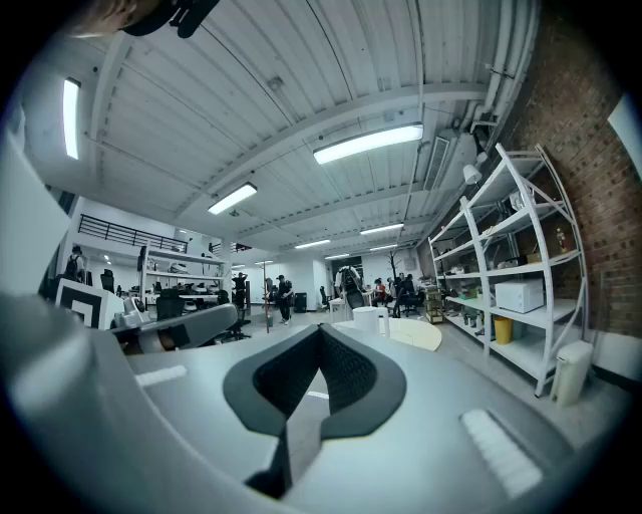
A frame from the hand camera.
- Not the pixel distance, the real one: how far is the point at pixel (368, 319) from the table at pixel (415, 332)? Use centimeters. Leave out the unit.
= 51
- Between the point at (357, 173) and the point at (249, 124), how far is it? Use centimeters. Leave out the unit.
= 181
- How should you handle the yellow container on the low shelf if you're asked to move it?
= Grip it gently and keep it upright.
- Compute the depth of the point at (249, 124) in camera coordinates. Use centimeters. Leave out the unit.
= 136
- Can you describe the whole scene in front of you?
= I'm looking through a wide, fisheye lens at a big indoor workspace with a pale ribbed ceiling and long bright lights. Tall white shelves stand by a brick wall on the right, and a dark, V-shaped piece on a pale surface fills the near foreground. Farther back there are a few people, some office chairs and more shelving.
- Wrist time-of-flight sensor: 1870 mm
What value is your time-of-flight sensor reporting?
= 1870 mm
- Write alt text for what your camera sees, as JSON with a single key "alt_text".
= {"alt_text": "Fisheye view of a large indoor workspace with white metal shelves, a brick wall, long ceiling lights and people in the background."}
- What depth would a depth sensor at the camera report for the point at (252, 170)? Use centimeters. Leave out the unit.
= 209
